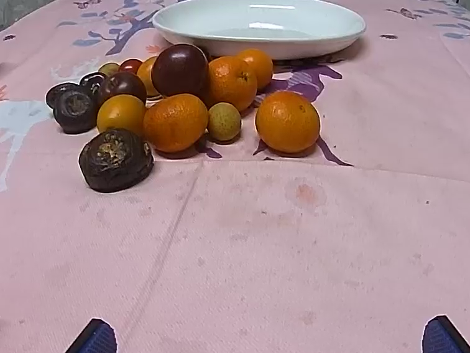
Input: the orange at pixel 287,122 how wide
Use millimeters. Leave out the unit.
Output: 41
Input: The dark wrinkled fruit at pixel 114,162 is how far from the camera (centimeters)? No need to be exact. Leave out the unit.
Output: 21
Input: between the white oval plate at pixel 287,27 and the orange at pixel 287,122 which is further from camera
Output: white oval plate
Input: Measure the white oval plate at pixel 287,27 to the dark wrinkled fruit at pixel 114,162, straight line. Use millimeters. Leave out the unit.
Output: 354
